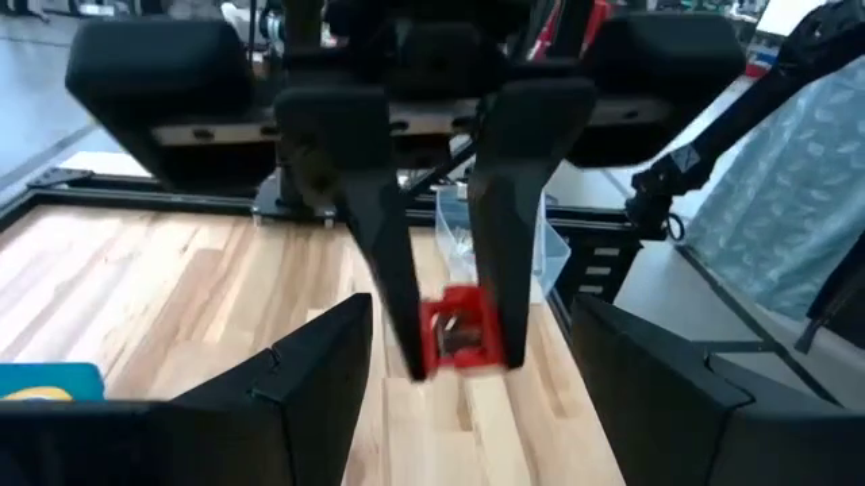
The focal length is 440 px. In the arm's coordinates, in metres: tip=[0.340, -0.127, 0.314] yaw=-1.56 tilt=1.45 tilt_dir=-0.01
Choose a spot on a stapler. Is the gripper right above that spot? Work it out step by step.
Stapler: pixel (458, 331)
Going straight down, the gripper lands at: (469, 349)
Error right in the picture ≈ -0.003 m
Error up in the picture ≈ 0.005 m
Picture right, in the arm's axes = (cos(yaw), sin(yaw)) = (cos(-1.56), sin(-1.56)) = (0.011, -1.000)
Picture up, in the arm's axes = (-sin(yaw), cos(yaw)) = (1.000, 0.011)
Move = error right * picture right + error up * picture up = -0.003 * (0.011, -1.000) + 0.005 * (1.000, 0.011) = (0.005, 0.003) m
Target = tip + move = (0.340, -0.127) + (0.005, 0.003) = (0.345, -0.124) m
Length of the move = sqrt(0.005^2 + 0.003^2) = 0.006 m
Lined up (within 0.02 m)? 0.006 < 0.02, so yes
